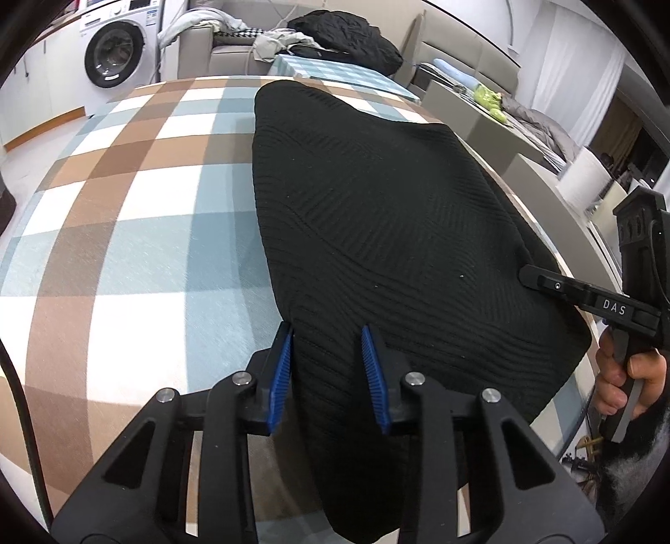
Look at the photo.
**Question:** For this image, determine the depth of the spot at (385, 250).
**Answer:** 6.7 in.

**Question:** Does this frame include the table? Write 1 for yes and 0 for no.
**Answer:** 1

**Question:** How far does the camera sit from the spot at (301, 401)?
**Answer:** 4.1 in.

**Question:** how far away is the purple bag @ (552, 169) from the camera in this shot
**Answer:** No purple bag in view, so I can't say.

